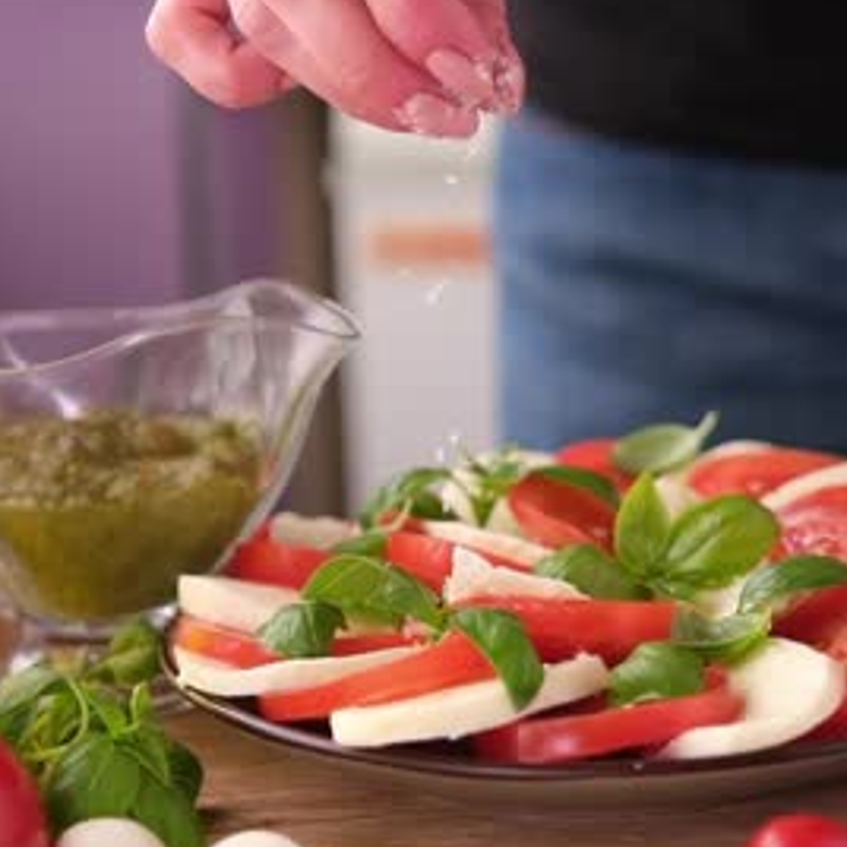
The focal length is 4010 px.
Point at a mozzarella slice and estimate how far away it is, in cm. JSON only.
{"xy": [466, 706], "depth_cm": 103.6}
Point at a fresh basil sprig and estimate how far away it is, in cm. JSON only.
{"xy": [102, 744], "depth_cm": 102.8}
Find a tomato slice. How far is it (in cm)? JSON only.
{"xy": [611, 728], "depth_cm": 103.3}
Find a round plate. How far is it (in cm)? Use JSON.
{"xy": [649, 772], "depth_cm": 102.7}
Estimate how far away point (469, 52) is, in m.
1.087
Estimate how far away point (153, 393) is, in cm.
122.4
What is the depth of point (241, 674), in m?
1.072
